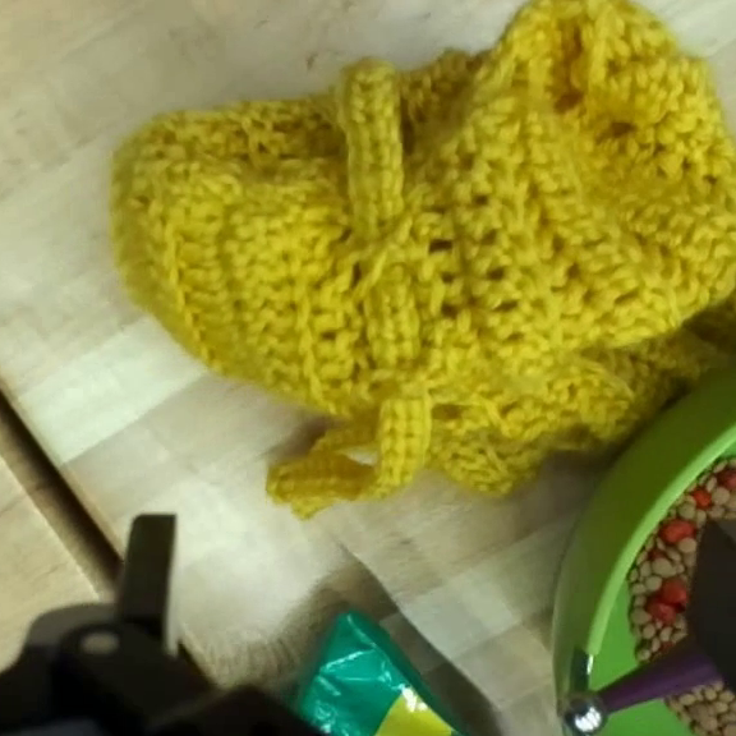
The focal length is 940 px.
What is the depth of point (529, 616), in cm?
32.9
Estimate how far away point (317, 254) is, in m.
0.232
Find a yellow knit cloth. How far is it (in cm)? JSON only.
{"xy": [463, 247], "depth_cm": 21.9}
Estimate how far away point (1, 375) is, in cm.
30.6
